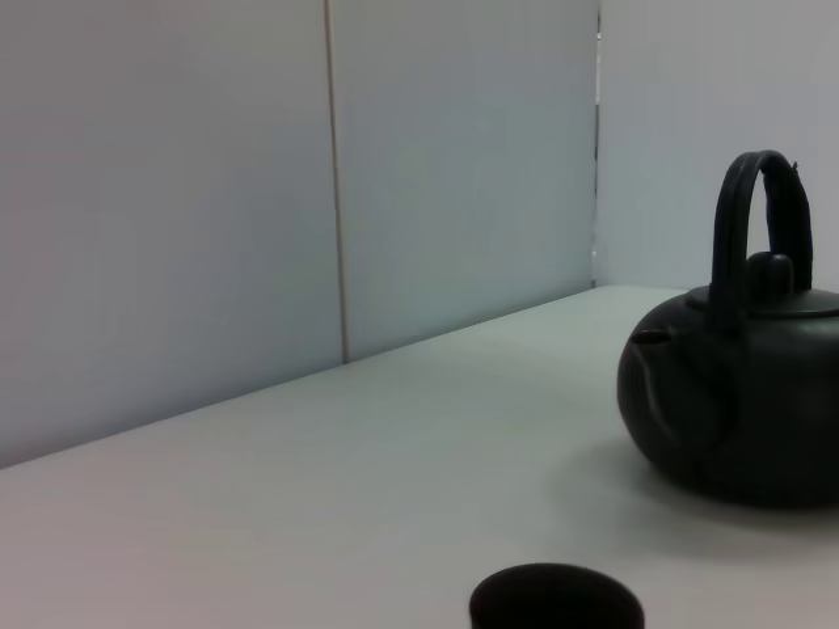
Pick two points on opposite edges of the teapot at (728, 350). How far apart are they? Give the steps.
Real size ~ 15.0 cm
Opposite edges: (728, 169), (728, 502)
Size in the image = 502 - 169 = 333 px
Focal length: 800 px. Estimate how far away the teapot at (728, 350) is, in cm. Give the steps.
Depth = focal length * real size / size in the image = 800 * 15.0 / 333 = 36.0 cm
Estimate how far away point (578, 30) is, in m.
0.855
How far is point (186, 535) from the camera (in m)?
0.360
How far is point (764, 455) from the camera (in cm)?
33.4
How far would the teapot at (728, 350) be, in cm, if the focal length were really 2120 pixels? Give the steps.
Depth = focal length * real size / size in the image = 2120 * 15.0 / 333 = 95.5 cm
